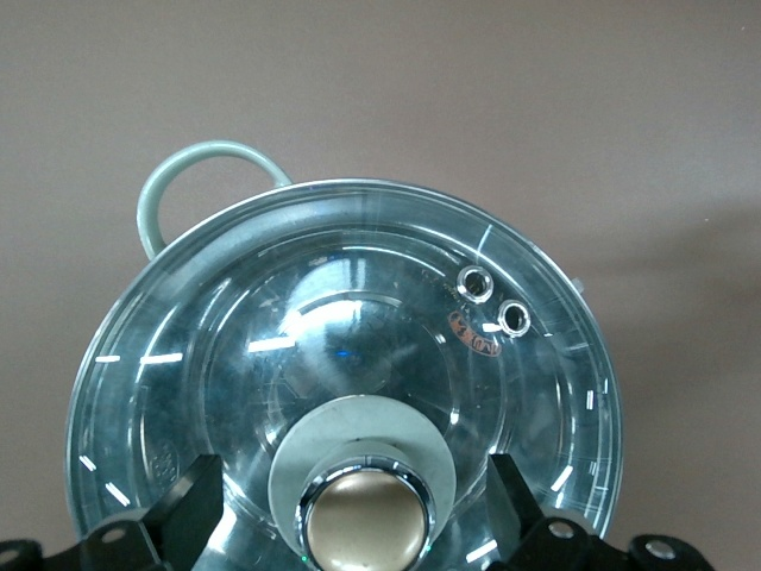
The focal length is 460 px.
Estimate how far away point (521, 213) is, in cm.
34.0
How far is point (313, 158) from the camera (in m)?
0.325
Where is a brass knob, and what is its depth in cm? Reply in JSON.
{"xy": [363, 525], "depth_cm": 14.6}
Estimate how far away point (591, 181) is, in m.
0.343
